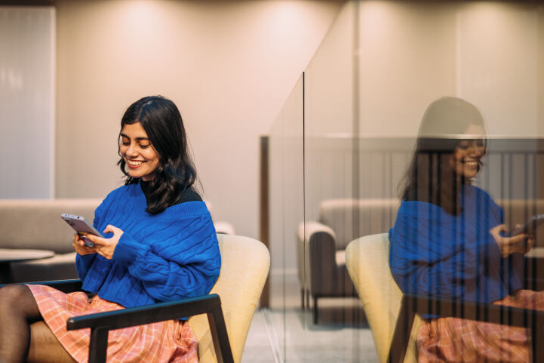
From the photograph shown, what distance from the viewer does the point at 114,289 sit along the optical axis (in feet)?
5.10

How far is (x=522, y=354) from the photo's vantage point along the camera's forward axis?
83cm

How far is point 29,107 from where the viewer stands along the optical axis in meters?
4.98

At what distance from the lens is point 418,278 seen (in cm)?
91

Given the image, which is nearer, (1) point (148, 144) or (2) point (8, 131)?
(1) point (148, 144)

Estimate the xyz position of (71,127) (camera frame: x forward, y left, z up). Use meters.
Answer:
(5.15, 2.06, 0.55)

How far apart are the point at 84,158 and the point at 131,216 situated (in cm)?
379

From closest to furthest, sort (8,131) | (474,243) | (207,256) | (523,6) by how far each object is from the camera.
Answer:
(523,6) → (474,243) → (207,256) → (8,131)

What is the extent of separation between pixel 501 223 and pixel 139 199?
1.26 m

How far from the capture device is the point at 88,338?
1.37m

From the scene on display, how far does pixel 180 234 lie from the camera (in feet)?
5.18

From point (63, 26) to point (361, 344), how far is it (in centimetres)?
507

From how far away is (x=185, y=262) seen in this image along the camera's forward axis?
4.96 ft

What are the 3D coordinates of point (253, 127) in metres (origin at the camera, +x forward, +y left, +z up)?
(5.23, 0.20, 0.56)

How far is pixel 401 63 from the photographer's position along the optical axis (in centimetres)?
84

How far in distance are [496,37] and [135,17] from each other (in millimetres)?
5027

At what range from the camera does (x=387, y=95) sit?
35.2 inches

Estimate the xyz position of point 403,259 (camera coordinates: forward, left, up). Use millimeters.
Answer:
(935, -244, -146)

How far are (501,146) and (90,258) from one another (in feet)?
4.46

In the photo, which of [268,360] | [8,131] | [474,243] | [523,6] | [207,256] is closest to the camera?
[523,6]

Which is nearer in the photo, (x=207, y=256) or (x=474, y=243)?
(x=474, y=243)

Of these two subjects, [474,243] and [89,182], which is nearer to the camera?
[474,243]

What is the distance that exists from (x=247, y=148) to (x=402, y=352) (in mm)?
4278
